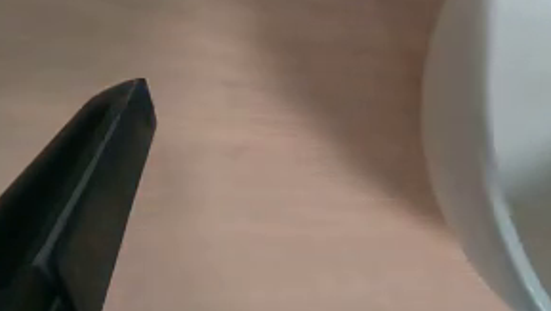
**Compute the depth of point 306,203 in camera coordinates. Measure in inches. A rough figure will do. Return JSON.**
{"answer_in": 6}

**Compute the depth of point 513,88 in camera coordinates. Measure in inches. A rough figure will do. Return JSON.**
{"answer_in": 7}

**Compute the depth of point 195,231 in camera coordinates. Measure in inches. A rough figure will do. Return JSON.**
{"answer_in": 6}

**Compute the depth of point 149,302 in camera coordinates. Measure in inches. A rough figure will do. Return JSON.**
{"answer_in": 6}

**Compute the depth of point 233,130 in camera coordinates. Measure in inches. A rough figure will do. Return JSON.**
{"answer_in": 6}

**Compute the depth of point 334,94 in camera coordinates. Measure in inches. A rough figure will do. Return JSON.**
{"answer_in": 7}

